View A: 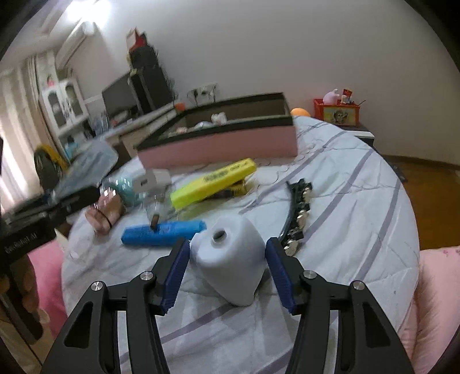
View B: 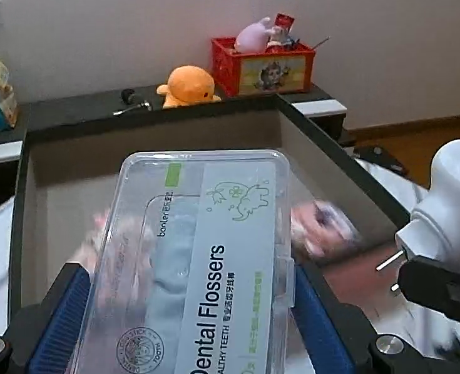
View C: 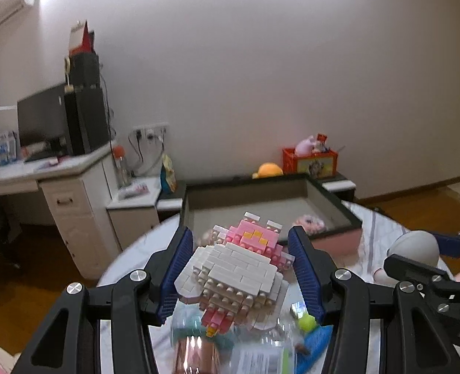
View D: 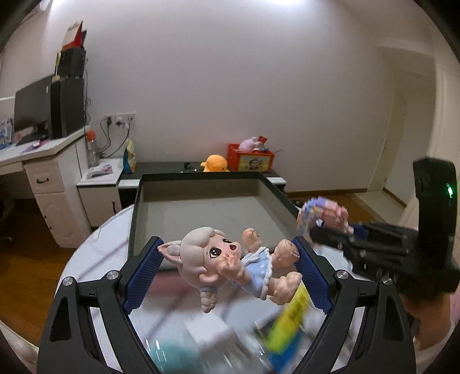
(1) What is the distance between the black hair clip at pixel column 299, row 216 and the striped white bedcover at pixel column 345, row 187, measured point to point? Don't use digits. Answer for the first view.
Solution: seven centimetres
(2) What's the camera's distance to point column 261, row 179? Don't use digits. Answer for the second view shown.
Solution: thirteen centimetres
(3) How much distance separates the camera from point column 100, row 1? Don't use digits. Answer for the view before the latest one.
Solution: ninety-six centimetres
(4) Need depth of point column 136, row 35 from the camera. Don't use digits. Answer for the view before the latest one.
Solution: one hundred eleven centimetres
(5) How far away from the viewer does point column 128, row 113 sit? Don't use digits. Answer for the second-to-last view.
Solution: one hundred thirty centimetres
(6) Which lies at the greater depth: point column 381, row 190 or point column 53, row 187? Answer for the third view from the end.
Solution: point column 53, row 187
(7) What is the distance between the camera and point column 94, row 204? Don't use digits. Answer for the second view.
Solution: thirty-four centimetres
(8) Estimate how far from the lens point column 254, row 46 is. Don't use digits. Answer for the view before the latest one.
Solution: one hundred twenty-two centimetres
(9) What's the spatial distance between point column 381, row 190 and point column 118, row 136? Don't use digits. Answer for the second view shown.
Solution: twenty-five centimetres
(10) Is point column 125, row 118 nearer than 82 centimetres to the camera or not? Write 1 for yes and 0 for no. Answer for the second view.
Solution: 1
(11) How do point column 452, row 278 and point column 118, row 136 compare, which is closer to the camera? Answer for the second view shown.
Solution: point column 452, row 278
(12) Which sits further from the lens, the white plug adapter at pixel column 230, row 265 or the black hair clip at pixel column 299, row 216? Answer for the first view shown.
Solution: the black hair clip
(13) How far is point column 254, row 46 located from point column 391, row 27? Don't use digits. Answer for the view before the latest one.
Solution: one hundred twenty-six centimetres
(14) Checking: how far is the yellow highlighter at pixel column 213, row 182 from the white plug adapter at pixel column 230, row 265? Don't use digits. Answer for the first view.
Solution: eleven centimetres
